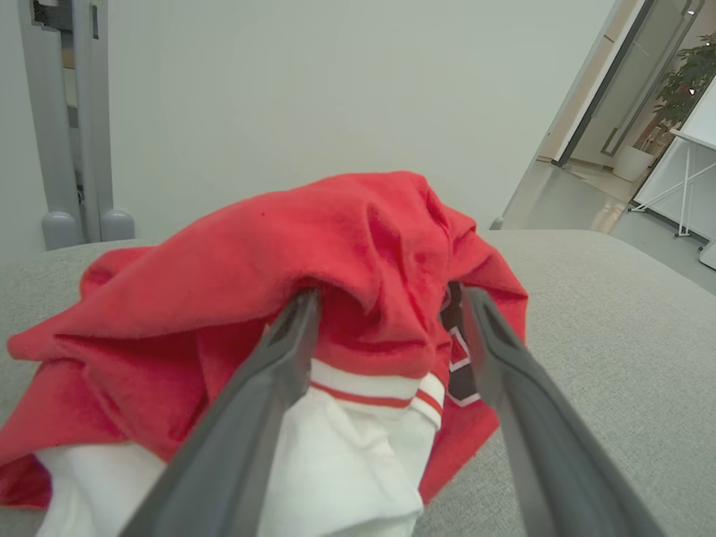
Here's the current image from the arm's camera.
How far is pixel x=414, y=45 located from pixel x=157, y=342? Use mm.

Approximately 671mm.

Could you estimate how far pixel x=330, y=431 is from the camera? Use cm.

Approximately 10cm.

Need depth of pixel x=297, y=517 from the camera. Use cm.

Approximately 9cm.

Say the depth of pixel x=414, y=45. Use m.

Approximately 0.63m.

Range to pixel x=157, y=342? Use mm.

Approximately 125mm.

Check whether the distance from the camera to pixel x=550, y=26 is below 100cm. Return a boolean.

True

